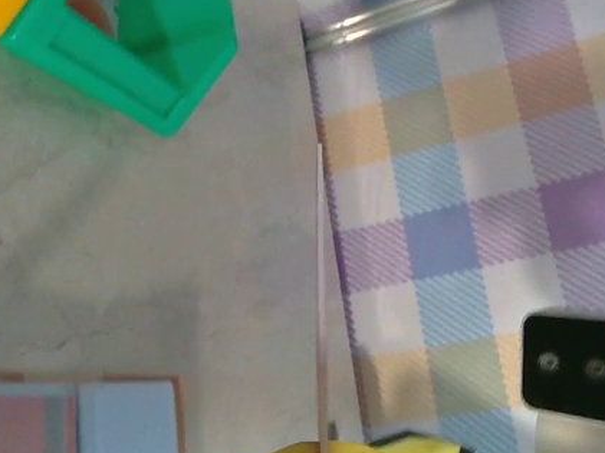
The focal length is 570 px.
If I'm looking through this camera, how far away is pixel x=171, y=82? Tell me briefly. I'd estimate 13.2 inches.
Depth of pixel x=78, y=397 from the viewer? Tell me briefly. The camera is 9.8 inches from pixel x=78, y=397.
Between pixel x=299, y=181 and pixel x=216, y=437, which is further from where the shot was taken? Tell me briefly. I'd go with pixel x=299, y=181.
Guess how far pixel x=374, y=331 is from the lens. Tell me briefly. It's 29.4 inches away.
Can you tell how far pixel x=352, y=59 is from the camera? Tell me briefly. Its depth is about 33.6 inches.
